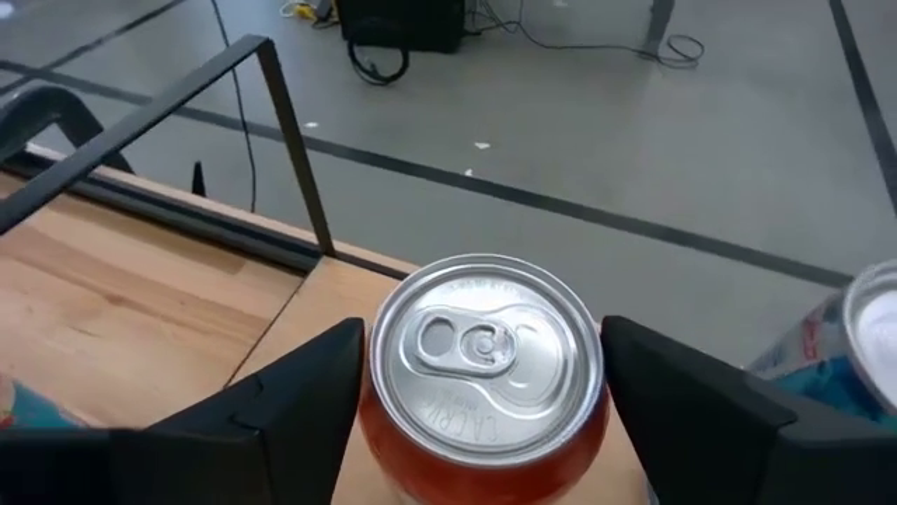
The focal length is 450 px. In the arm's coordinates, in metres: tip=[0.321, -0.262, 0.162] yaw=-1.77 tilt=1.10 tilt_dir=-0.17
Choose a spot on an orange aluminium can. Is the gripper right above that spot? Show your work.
Orange aluminium can: at (484, 407)
Going straight down, the gripper lands at: (489, 330)
Offset right in the image ≈ -0.002 m
Offset up in the image ≈ -0.019 m
Image right, in the arm's axes = (cos(yaw), sin(yaw)) = (cos(-1.77), sin(-1.77)) = (-0.198, -0.980)
Image up, in the arm's axes = (-sin(yaw), cos(yaw)) = (0.980, -0.198)
Move = offset right × image right + offset up × image up = -0.002 × (-0.198, -0.980) + (-0.019) × (0.980, -0.198) = (-0.018, 0.006) m
Target = tip + move = (0.321, -0.262) + (-0.018, 0.006) = (0.303, -0.256) m
Distance to move = √((-0.018)² + 0.006²) = 0.019 m
Lined up (within 0.02 m)? 0.019 < 0.02, so yes
